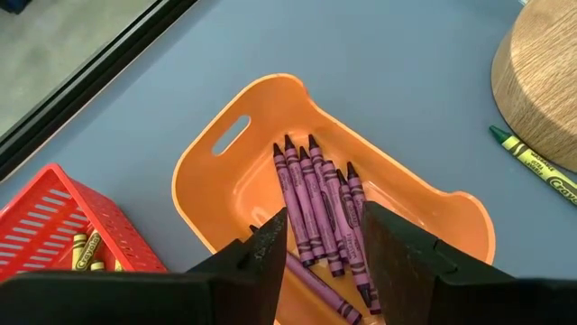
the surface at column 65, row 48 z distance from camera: 167.4 centimeters
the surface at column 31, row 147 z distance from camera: 28.9 centimeters
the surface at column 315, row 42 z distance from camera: 25.4 centimeters
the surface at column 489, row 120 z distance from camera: 19.8 centimeters
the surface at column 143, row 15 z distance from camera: 29.7 centimeters
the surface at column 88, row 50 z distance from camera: 161.5 centimeters
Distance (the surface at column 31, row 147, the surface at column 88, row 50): 170.6 centimeters
